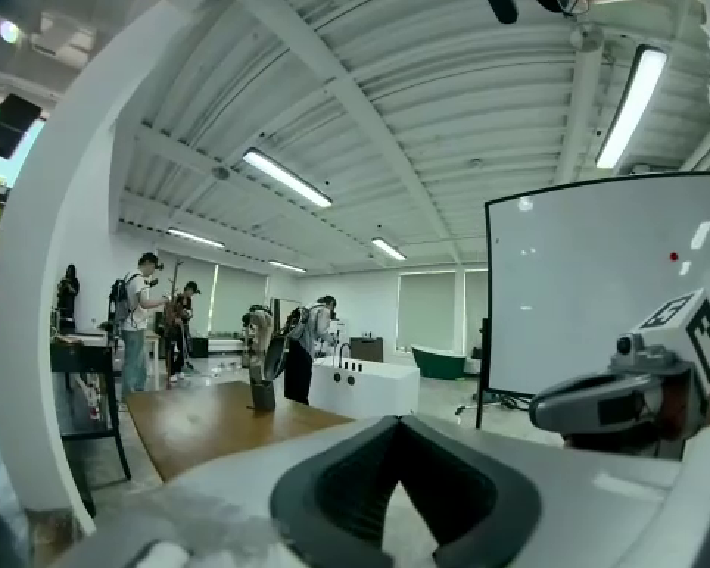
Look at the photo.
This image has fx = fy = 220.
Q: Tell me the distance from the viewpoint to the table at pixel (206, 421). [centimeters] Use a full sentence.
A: The range from the camera to the table at pixel (206, 421) is 61 cm.
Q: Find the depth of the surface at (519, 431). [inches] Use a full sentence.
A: The camera sees the surface at (519, 431) at a depth of 65 in.
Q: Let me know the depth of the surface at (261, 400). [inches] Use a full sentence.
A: The surface at (261, 400) is at a depth of 31 in.
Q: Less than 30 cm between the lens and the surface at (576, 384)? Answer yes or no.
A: yes
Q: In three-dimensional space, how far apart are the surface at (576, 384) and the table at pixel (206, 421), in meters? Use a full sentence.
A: The actual distance between the surface at (576, 384) and the table at pixel (206, 421) is close to 0.92 m.
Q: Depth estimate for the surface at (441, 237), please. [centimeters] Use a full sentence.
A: The estimated depth of the surface at (441, 237) from the camera is 372 cm.
